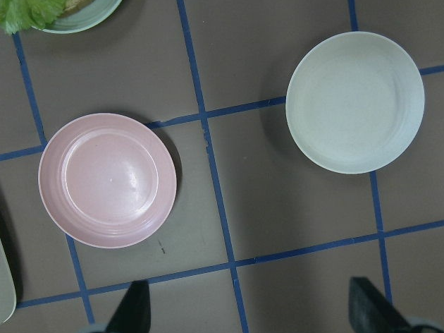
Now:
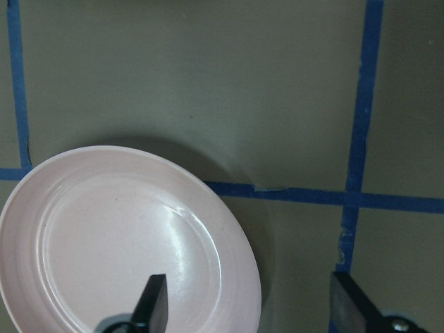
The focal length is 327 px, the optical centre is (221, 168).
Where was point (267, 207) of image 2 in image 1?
[168, 129]
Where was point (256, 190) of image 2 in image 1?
[161, 122]
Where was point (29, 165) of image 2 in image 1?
[45, 141]
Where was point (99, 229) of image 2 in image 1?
[90, 163]
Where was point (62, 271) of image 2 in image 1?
[74, 193]
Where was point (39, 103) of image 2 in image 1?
[46, 108]
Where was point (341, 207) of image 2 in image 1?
[199, 120]
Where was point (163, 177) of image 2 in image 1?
[117, 126]
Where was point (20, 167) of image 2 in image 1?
[40, 144]
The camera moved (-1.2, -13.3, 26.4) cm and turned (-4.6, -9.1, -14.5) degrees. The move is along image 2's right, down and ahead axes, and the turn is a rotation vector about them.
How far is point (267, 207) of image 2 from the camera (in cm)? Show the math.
Same point in image 1: (168, 129)
Lens distortion: small
Without the rotation = (168, 129) rotated by (4.6, 9.1, 14.5) degrees = (234, 97)
Disparity in y = 97 - 207 = -110 px
Pixels from centre = 97 - 168 = -71 px
Depth = (focal length · move down - pixels from centre · move ahead) / disparity = (327 · (-13.3) - (-71) · 26.4) / (-110) = (-4349.1 - (-1874.4)) / (-110) = -2474.7 / (-110) = 22.5 cm
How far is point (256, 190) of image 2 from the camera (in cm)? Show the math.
Same point in image 1: (161, 122)
Lens distortion: small
Without the rotation = (161, 122) rotated by (4.6, 9.1, 14.5) degrees = (229, 89)
Disparity in y = 89 - 190 = -101 px
Pixels from centre = 89 - 168 = -79 px
Depth = (focal length · move down - pixels from centre · move ahead) / disparity = (327 · (-13.3) - (-79) · 26.4) / (-101) = (-4349.1 - (-2085.6)) / (-101) = -2263.5 / (-101) = 22.4 cm
